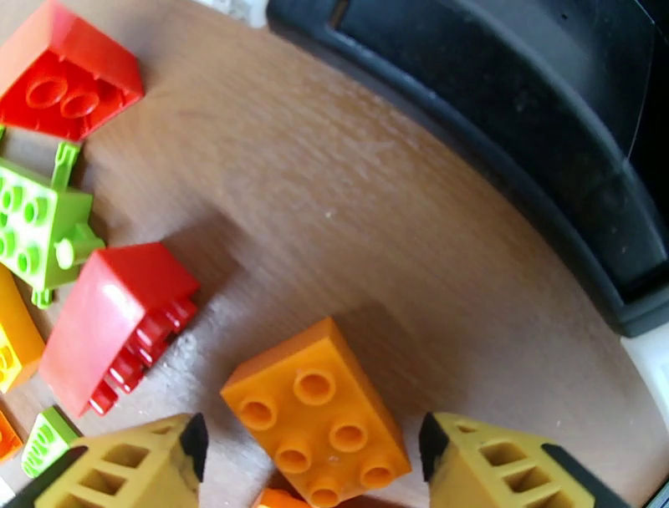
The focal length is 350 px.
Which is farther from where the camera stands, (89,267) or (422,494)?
(422,494)

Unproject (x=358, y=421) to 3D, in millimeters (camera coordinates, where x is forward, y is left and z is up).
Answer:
(77, -8, -39)

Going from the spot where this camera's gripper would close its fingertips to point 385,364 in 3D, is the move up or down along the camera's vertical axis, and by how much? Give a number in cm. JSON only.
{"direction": "up", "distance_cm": 1.8}

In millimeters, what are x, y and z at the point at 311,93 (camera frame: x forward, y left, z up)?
(89, 3, 45)

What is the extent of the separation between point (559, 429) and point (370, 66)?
0.14m

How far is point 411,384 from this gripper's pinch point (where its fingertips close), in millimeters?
28

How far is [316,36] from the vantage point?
0.06 metres

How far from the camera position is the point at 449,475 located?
69 mm

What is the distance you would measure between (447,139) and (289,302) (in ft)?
0.19

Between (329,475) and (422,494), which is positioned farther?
(422,494)

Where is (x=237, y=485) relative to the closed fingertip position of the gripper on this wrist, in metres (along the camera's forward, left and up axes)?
(0.015, 0.033, -0.035)

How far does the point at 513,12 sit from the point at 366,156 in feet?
0.26

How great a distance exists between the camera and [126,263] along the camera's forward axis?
0.240ft

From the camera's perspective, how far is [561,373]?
9.4 cm

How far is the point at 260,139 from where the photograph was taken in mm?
91

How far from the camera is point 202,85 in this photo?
9.0cm

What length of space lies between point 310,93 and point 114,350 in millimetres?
83

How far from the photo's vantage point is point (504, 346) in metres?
0.09

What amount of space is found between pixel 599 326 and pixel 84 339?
0.16 metres

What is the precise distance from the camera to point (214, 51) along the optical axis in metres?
0.09

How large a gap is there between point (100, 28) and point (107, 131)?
0.161 feet

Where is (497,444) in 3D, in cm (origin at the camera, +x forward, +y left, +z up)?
(7.0, -4.4, -4.7)

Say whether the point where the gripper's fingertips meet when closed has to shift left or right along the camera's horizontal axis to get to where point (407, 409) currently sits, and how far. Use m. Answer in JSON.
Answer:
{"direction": "right", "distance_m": 0.024}

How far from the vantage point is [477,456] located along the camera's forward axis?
0.205 feet
